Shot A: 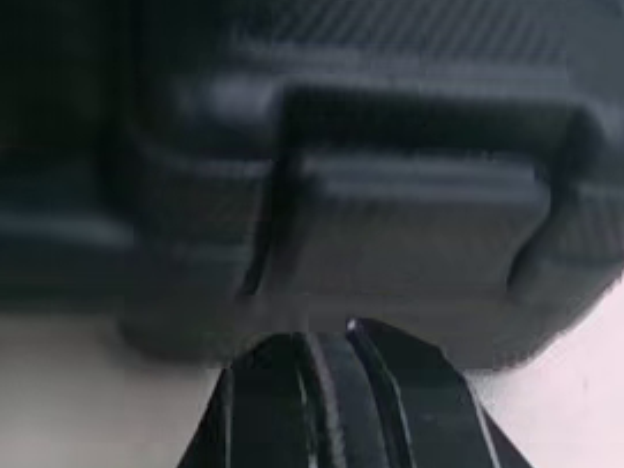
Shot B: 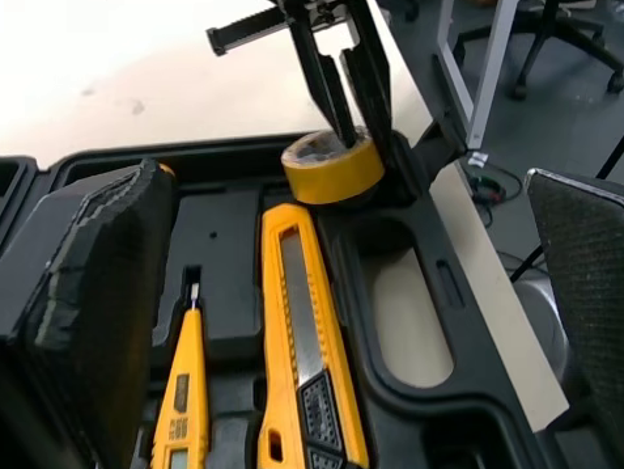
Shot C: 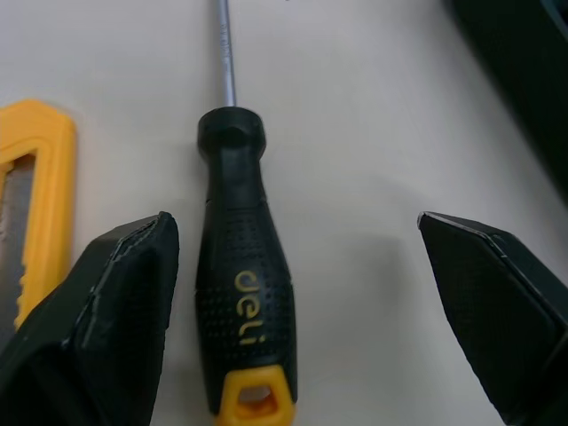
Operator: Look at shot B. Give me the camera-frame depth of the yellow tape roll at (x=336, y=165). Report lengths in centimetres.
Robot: 22.8 cm
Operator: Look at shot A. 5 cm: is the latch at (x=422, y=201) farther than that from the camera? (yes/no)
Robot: yes
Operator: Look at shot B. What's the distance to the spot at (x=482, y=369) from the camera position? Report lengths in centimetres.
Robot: 18.1 cm
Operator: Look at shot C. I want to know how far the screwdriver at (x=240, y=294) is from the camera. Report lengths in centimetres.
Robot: 7.9 cm
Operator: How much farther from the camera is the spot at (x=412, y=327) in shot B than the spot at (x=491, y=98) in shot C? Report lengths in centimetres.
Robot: 8.2 cm
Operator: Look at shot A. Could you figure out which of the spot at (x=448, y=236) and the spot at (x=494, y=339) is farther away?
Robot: the spot at (x=494, y=339)
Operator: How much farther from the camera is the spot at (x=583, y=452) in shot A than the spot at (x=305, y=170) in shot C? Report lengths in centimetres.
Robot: 2.4 cm
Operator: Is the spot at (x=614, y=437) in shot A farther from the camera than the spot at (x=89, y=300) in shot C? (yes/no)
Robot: yes
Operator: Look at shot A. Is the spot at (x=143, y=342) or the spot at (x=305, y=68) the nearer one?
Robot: the spot at (x=305, y=68)
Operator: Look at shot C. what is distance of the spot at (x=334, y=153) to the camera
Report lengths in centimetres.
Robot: 11.6 cm
